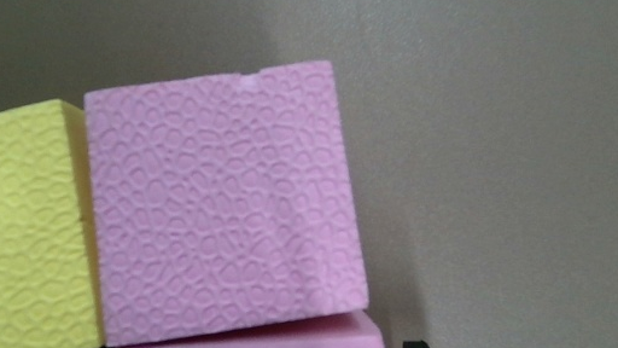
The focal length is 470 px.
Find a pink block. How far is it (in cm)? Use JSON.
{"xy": [223, 202], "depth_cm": 10.9}
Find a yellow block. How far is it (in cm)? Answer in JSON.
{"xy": [3, 291], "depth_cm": 10.6}
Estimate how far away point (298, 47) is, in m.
0.179
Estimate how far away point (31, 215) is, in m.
0.108
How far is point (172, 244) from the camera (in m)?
0.107
